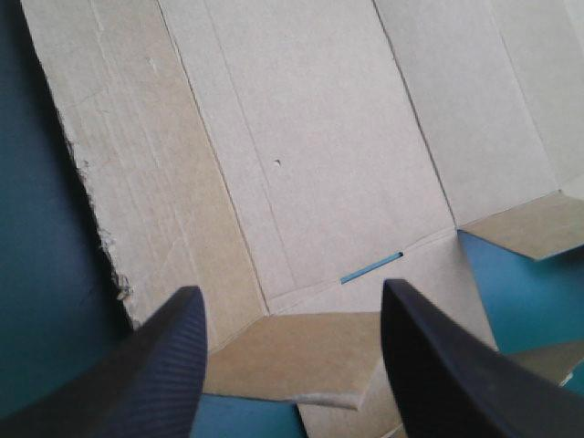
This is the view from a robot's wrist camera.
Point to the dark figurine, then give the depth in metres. not in view
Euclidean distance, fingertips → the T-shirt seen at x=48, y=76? T-shirt not found
